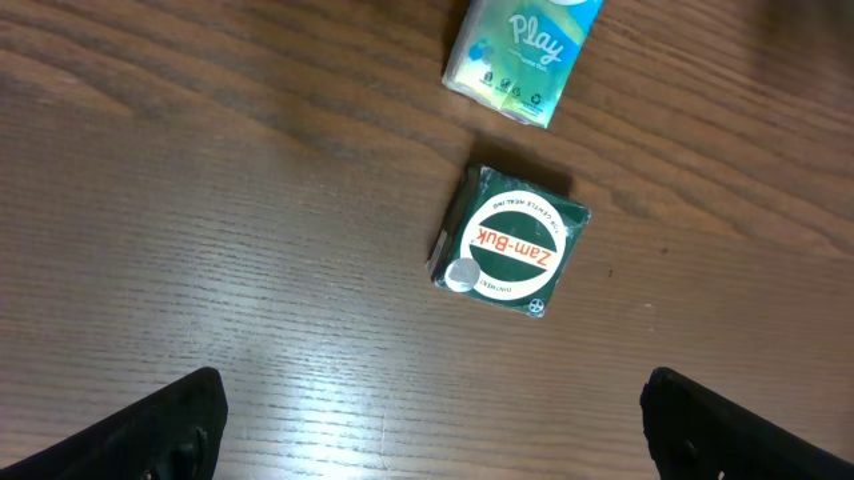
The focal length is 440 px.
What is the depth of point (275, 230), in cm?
20.8
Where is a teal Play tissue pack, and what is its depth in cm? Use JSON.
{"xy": [523, 35], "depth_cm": 18.1}
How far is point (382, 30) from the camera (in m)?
0.197
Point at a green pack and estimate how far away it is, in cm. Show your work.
Position in the image: (514, 226)
Opposite edges: (445, 218), (563, 268)
Size in the image = √((563 - 445)² + (268 - 218)²) = 128 px
Real size ≈ 6.4 cm
Depth = focal length · real size / size in the image = 440 · 6.4 / 128 = 22.0 cm
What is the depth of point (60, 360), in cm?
19.9
